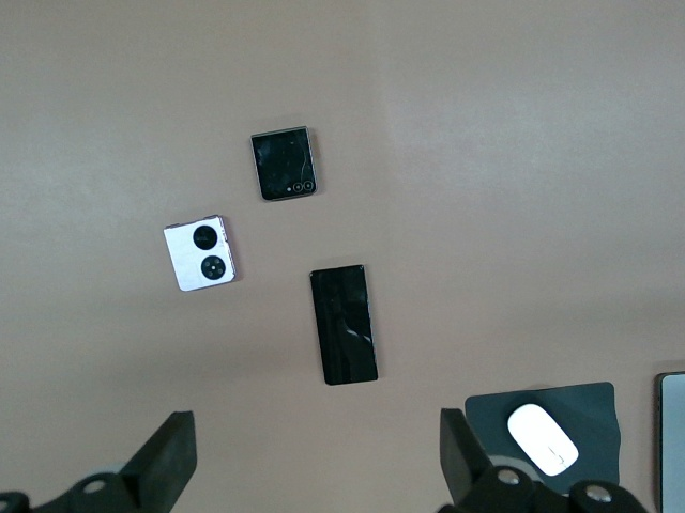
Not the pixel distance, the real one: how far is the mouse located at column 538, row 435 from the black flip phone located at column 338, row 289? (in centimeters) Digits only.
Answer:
33.1
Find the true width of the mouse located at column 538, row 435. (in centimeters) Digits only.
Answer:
5.6
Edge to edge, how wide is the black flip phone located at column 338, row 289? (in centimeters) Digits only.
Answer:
7.1
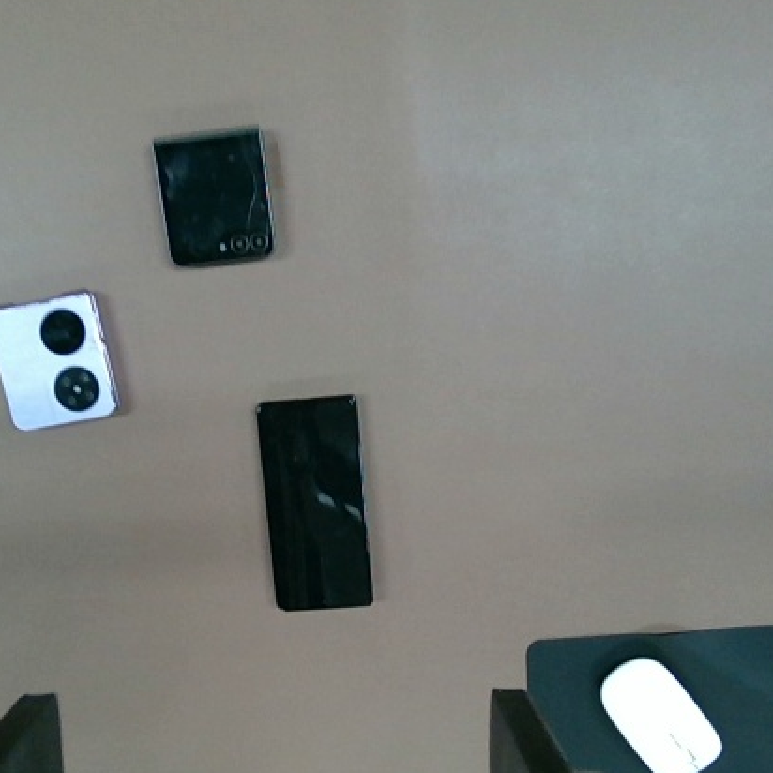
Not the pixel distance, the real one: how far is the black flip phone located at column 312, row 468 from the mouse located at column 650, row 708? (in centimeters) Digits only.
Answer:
31.0
